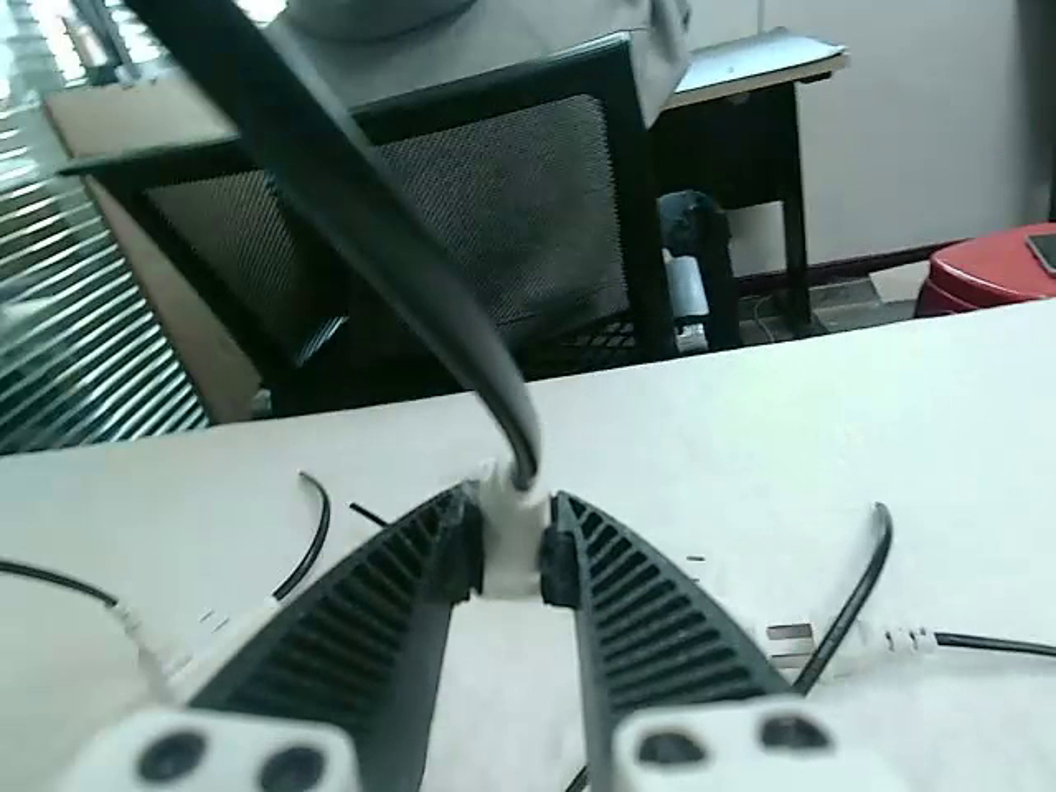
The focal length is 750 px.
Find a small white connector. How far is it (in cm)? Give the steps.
Position in the image: (515, 515)
Edge pixels: (484, 530), (543, 530)
Apparent span = 543 - 484 = 59 px
True span: about 1.0 cm
Depth = focal length * true span / apparent span = 750 * 1.0 / 59 = 12.7 cm
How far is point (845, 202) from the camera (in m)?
1.530
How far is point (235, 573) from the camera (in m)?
0.383
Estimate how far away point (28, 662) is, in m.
0.368
